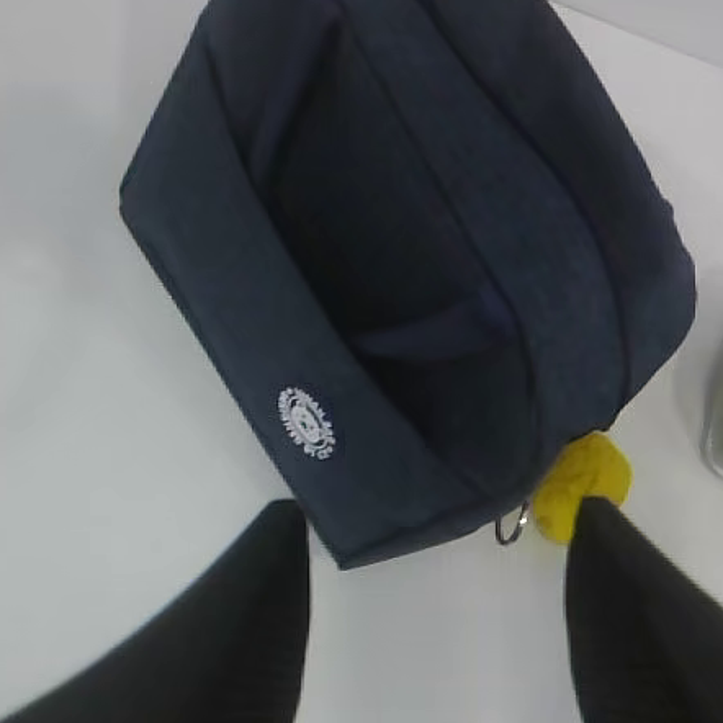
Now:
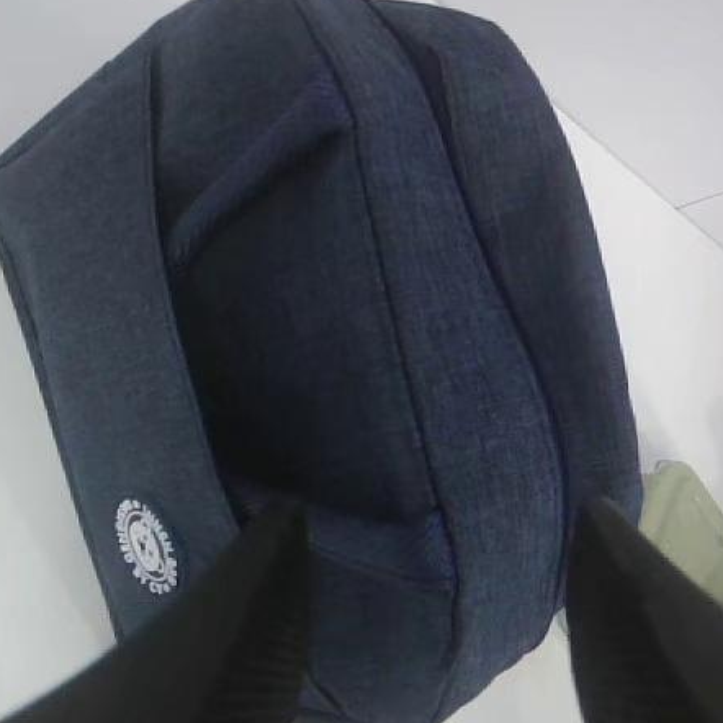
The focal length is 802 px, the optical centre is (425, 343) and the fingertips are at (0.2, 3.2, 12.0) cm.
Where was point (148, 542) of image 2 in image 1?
[307, 419]
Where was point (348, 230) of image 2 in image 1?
[367, 96]
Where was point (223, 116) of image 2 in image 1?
[261, 57]
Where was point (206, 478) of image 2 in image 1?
[331, 339]
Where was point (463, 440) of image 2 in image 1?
[497, 224]
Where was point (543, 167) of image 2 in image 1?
[527, 22]
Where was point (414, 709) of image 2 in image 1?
[524, 452]
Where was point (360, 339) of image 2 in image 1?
[399, 175]
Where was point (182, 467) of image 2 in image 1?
[310, 338]
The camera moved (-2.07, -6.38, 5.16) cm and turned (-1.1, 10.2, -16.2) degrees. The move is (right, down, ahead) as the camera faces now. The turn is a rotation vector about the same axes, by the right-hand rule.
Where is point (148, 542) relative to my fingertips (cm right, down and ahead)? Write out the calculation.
Same point in image 1: (307, 419)
Lens distortion: small
With the camera's turn undone = (307, 419) rotated by (1.1, -10.2, 16.2) degrees = (142, 349)
Shift in y = 349 - 542 = -193 px
Pixels from centre = 349 - 343 = 6 px
Depth = (focal length * move down - pixels from centre * move ahead) / shift = (802 * (-6.38) - 6 * 5.16) / (-193) = (-5116.76 - 30.96) / (-193) = -5147.72 / (-193) = 26.7 cm
Right of the camera = (x - centre x) * depth / focal length = (148 - 425) * 26.7 / 802 = -9.2 cm
Down from the camera = (y - centre y) * depth / focal length = (542 - 343) * 26.7 / 802 = 6.6 cm
From the fingertips = (right, down, depth) - fingertips = (-9.2, 6.6, 26.7) - (0.2, 3.2, 12.0) = (-9.4, 3.4, 14.7) cm
Between the fingers? no
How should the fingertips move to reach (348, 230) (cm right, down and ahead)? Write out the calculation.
Same point in image 1: (367, 96)
Lens distortion: small
With the camera's turn undone = (367, 96) rotated by (1.1, -10.2, 16.2) degrees = (298, 47)
Shift in y = 47 - 230 = -183 px
Pixels from centre = 47 - 343 = -296 px
Depth = (focal length * move down - pixels from centre * move ahead) / shift = (802 * (-6.38) - (-296) * 5.16) / (-183) = (-5116.76 - (-1527.36)) / (-183) = -3589.4 / (-183) = 19.6 cm
Right of the camera = (x - centre x) * depth / focal length = (348 - 425) * 19.6 / 802 = -1.9 cm
Down from the camera = (y - centre y) * depth / focal length = (230 - 343) * 19.6 / 802 = -2.8 cm
From the fingertips = (right, down, depth) - fingertips = (-1.9, -2.8, 19.6) - (0.2, 3.2, 12.0) = (-2.1, -6.0, 7.6) cm
Between the fingers? no
